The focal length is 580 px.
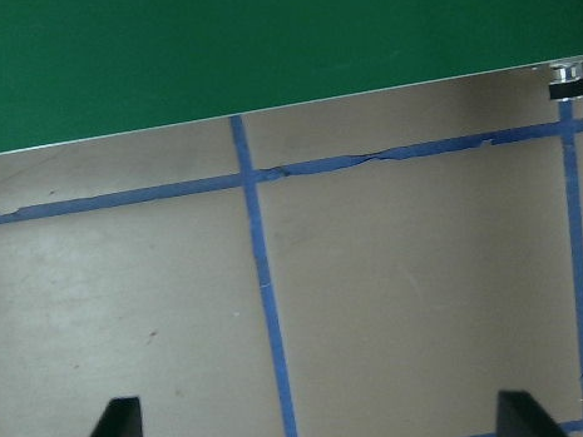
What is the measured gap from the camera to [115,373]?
0.467 m

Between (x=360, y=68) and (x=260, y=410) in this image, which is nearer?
(x=360, y=68)

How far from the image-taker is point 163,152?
43.2cm

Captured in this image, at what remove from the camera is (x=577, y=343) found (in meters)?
0.473

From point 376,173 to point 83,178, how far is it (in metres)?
0.223

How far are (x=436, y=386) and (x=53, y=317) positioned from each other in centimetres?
31.1

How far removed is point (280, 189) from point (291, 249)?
4.8 cm

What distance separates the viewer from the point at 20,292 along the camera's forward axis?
452mm

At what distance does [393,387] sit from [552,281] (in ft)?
0.495

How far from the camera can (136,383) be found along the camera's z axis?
47.0 centimetres

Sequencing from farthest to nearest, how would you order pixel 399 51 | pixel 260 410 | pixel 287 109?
pixel 260 410
pixel 287 109
pixel 399 51

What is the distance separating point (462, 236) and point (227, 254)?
182 mm

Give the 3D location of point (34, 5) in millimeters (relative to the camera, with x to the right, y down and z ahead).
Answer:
(-154, -128, 338)

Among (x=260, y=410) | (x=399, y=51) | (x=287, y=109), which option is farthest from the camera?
(x=260, y=410)

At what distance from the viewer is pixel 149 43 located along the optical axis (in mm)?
343

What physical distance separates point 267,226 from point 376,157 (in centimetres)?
9.8

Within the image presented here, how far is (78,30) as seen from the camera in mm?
341

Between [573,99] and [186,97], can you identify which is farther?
[573,99]

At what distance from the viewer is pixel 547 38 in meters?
0.348

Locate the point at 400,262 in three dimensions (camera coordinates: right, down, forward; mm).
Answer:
(85, 34, 455)

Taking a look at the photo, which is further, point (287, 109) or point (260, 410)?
point (260, 410)

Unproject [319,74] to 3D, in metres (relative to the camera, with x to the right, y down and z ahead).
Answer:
(0.017, -0.087, 0.348)

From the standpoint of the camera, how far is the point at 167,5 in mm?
340
